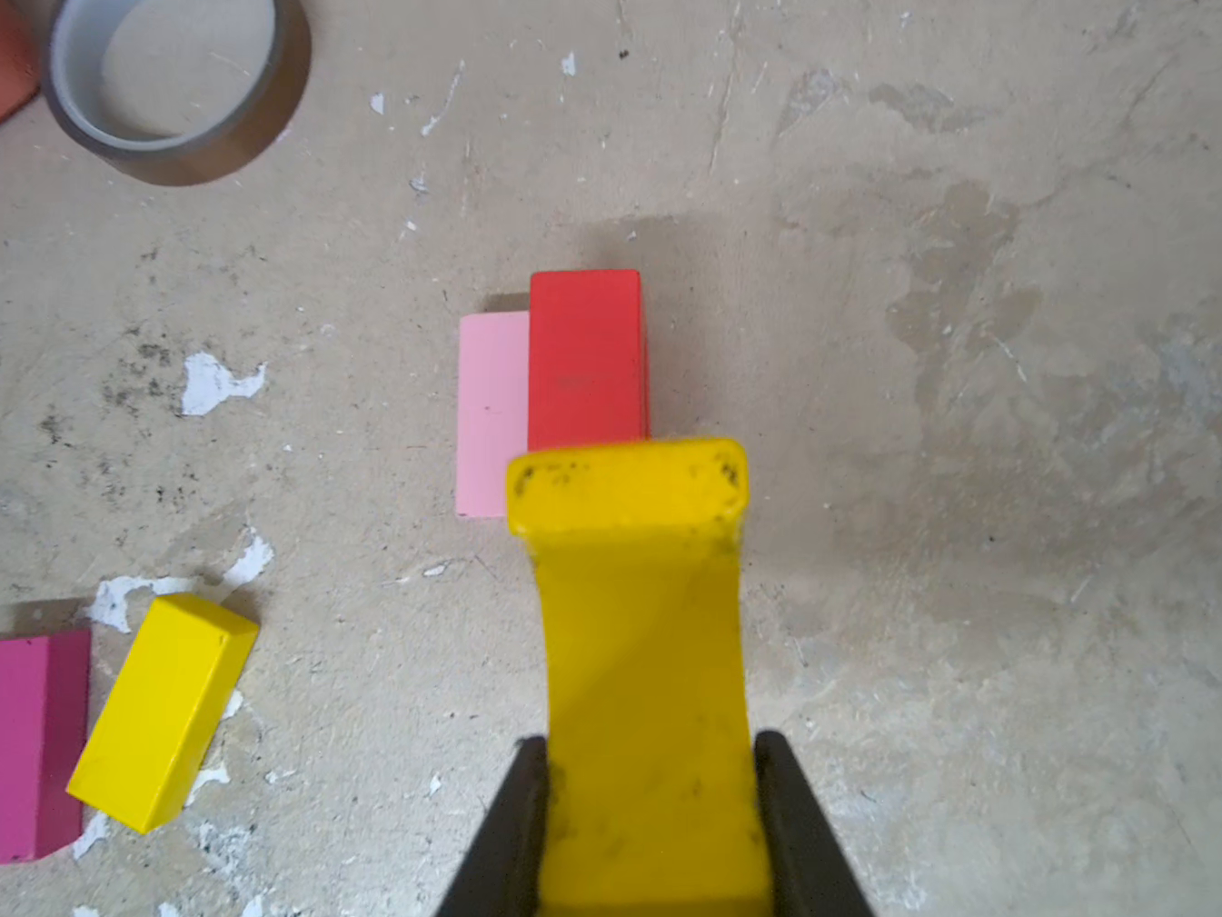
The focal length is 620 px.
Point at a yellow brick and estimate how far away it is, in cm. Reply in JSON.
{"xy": [167, 698], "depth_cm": 18.3}
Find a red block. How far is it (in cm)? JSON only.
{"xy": [585, 308], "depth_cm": 16.0}
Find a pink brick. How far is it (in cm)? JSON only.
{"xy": [22, 680], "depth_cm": 18.6}
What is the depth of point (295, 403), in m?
0.210
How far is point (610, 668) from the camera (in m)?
0.084
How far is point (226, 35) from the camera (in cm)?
23.4
